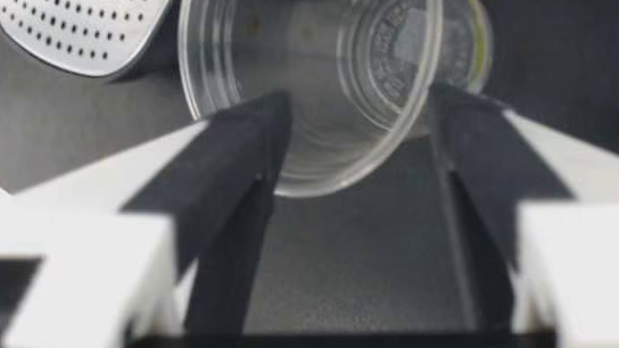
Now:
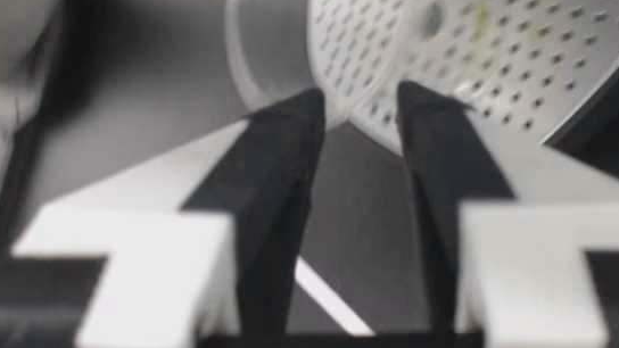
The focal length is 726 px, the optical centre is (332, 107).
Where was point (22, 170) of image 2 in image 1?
out of view
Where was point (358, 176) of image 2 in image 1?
[53, 108]
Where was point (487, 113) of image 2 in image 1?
[115, 16]
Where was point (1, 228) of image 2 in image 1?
out of view
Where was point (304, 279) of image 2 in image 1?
[20, 213]
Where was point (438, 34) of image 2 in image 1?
out of view
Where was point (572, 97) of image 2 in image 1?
out of view
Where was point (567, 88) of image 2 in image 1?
out of view
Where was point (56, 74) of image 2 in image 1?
out of view
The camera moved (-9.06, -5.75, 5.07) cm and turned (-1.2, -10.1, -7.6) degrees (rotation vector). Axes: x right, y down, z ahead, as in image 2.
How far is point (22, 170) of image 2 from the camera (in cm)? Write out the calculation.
Match in image 1: out of view, so can't triangulate
Depth: about 67.6 cm
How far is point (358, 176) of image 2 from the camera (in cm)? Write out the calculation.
Match in image 1: (53, 108)
Lens distortion: small
Without the rotation = (53, 108) rotated by (1.2, 10.1, 7.6) degrees = (195, 66)
Disparity in x = 195 - 358 = -163 px
Pixels from centre = 195 - 332 = -137 px
Depth = (focal length * move right - pixels from centre * move ahead) / disparity = (726 * (-9.06) - (-137) * 5.07) / (-163) = (-6577.56 - (-694.59)) / (-163) = -5882.97 / (-163) = 36.1 cm
